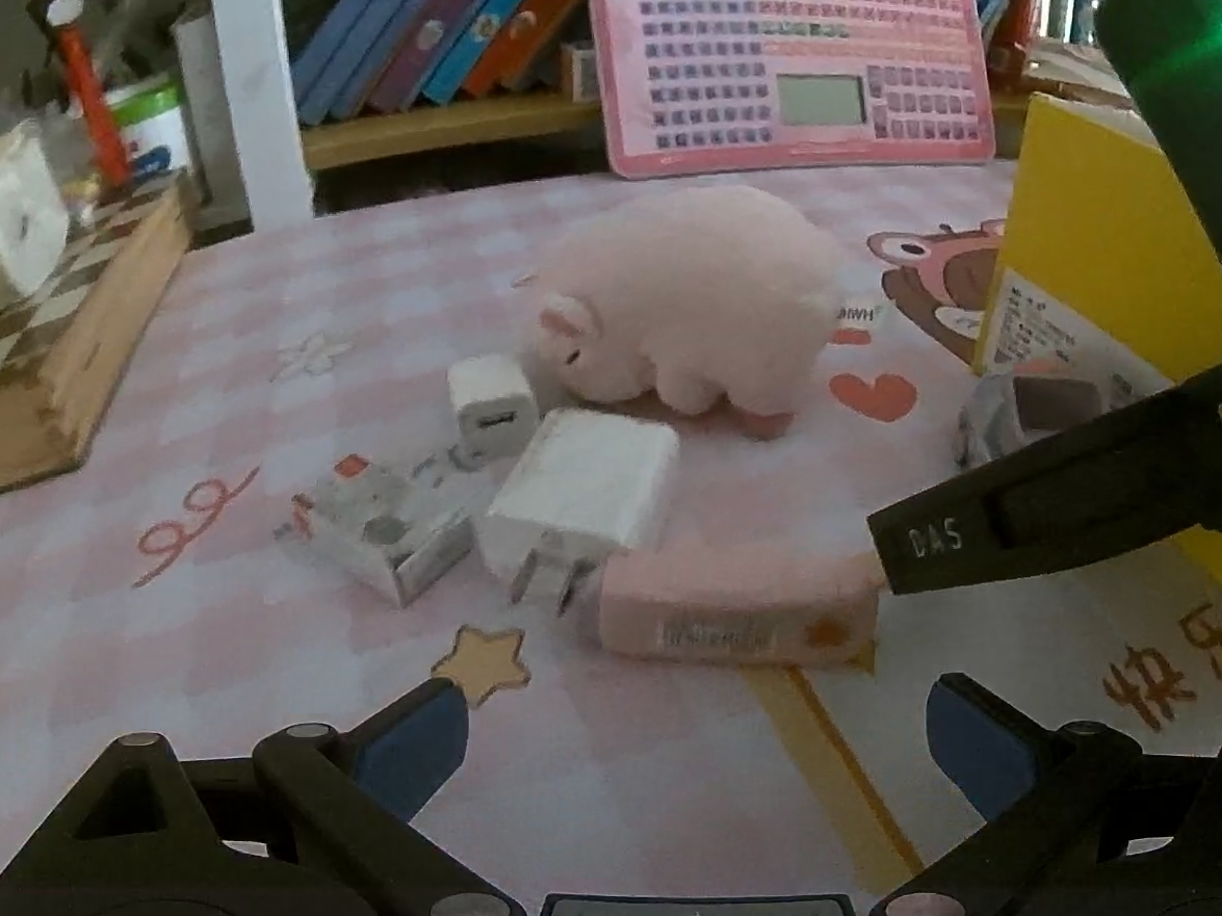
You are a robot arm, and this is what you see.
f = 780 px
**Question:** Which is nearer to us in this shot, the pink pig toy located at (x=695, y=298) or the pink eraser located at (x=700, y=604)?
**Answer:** pink eraser

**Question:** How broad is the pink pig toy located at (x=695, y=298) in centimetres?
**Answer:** 9.9

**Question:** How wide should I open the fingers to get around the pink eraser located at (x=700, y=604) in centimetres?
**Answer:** 2.9

